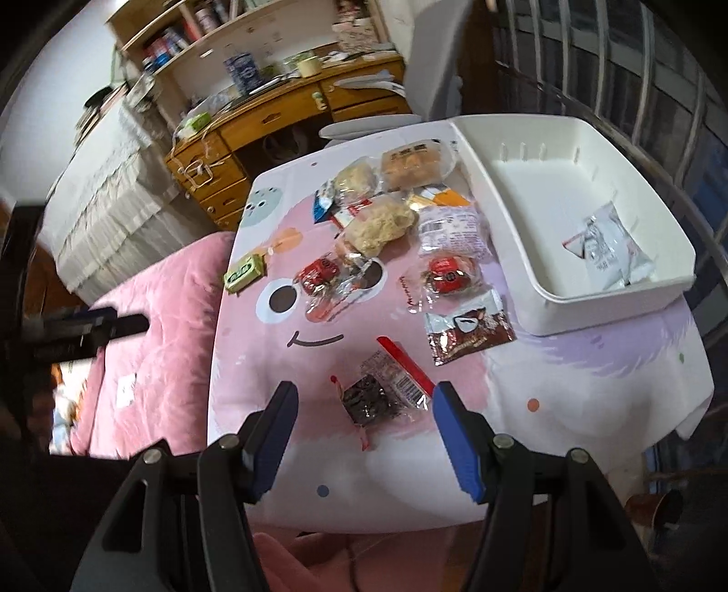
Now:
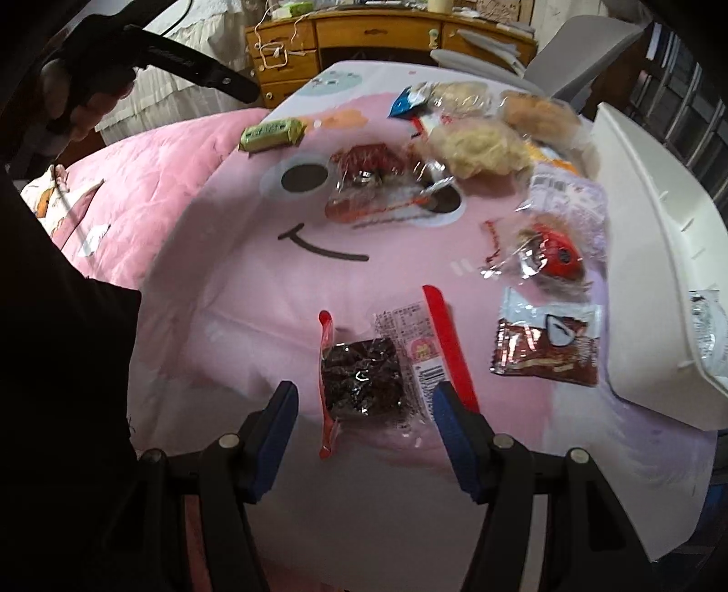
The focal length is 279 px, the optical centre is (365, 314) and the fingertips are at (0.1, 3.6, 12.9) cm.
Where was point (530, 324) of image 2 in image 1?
[445, 329]
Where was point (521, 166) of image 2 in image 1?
[411, 222]
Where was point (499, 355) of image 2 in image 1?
[436, 354]
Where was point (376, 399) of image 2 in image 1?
[376, 407]
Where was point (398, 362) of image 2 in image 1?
[379, 384]
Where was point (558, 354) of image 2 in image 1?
[472, 336]
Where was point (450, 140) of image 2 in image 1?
[358, 234]
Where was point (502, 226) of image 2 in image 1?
[411, 274]
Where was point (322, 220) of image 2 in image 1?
[308, 324]
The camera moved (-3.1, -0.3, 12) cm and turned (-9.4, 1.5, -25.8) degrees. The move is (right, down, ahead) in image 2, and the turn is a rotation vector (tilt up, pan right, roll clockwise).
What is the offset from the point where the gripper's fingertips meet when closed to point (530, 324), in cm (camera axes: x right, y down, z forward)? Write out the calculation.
Same point in image 1: (445, 329)
Lens distortion: too large to triangulate
Estimated depth ≈ 14.3 cm
Right of the camera ≈ 9.7 cm
Down from the camera ≈ 0.6 cm
Offset = (right, down, depth) - fingertips = (9.7, 0.6, 14.3) - (0.1, 3.6, 12.9) = (9.6, -3.0, 1.4) cm
Would the fingertips close on that exact spot? no
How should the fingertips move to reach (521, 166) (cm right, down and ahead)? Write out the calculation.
Same point in image 1: (411, 222)
Lens distortion: too large to triangulate
Estimated depth ≈ 18.2 cm
Right of the camera ≈ 13.1 cm
Down from the camera ≈ -12.3 cm
Offset = (right, down, depth) - fingertips = (13.1, -12.3, 18.2) - (0.1, 3.6, 12.9) = (13.0, -15.9, 5.3) cm
Would the fingertips close on that exact spot? no
